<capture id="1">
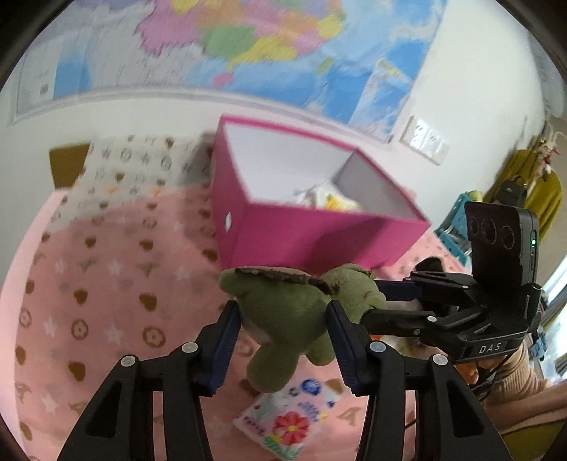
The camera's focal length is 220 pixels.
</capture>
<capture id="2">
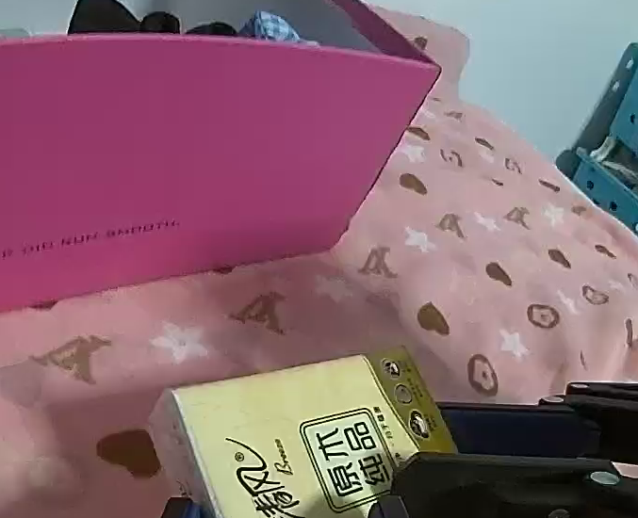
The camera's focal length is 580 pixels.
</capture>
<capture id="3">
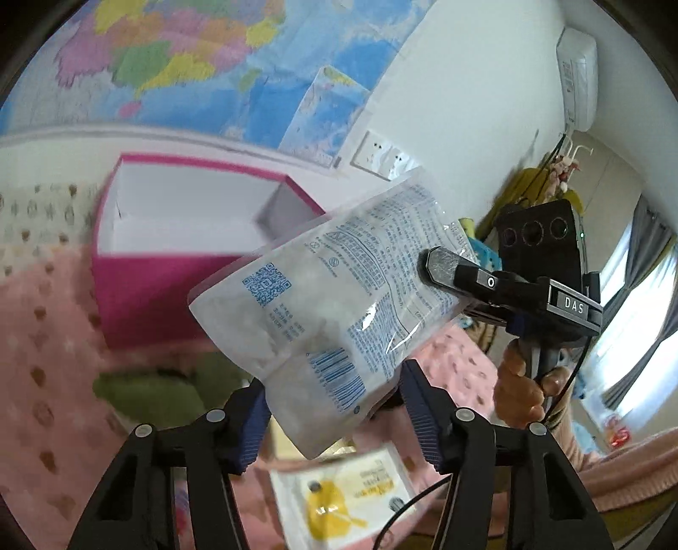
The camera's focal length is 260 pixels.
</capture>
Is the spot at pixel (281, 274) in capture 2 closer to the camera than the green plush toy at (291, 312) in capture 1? No.
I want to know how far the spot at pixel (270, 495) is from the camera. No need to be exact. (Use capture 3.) 6 inches.
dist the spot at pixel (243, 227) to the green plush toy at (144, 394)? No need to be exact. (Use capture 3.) 14 inches.
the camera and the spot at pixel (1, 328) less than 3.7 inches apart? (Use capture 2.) No.
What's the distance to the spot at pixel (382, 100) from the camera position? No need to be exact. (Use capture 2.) 9 inches.
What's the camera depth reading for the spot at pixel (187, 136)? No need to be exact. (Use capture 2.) 7 inches.
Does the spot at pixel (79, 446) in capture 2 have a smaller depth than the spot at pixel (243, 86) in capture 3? Yes.
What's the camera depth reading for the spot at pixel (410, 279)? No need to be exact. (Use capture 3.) 5 inches.
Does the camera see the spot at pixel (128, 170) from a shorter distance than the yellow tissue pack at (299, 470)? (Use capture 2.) No.
